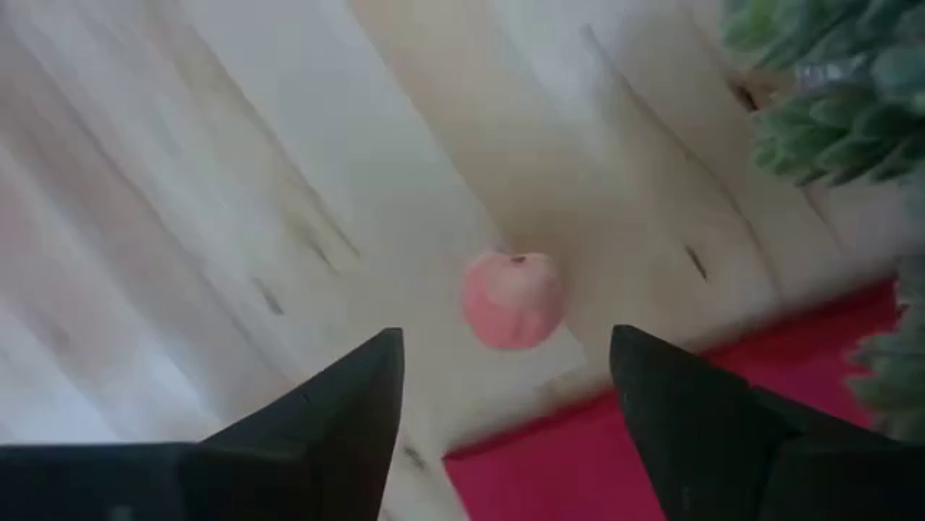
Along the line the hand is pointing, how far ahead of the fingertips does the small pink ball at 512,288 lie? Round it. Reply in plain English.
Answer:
Depth-wise, along the approach, the small pink ball at 512,288 lies in front of the fingers by 1in.
